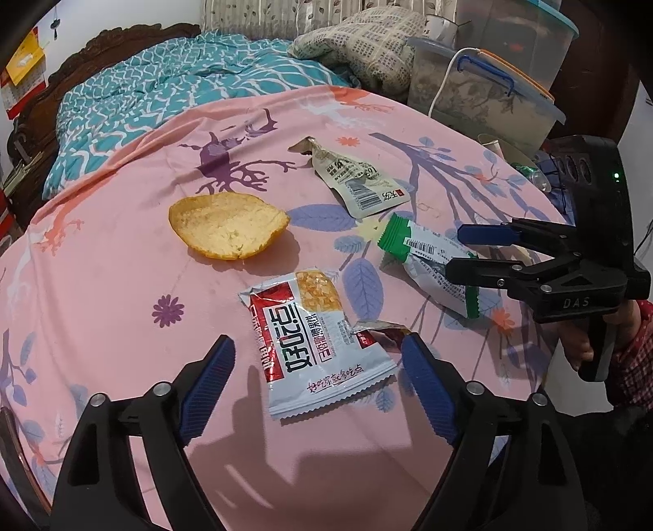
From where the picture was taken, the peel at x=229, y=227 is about 19.0 cm away.
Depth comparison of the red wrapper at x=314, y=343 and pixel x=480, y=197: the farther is pixel x=480, y=197.
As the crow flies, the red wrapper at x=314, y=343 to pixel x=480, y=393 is 8.9 cm.
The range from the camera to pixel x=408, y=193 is 24.0 cm.
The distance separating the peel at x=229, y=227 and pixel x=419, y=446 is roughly 20.7 cm.
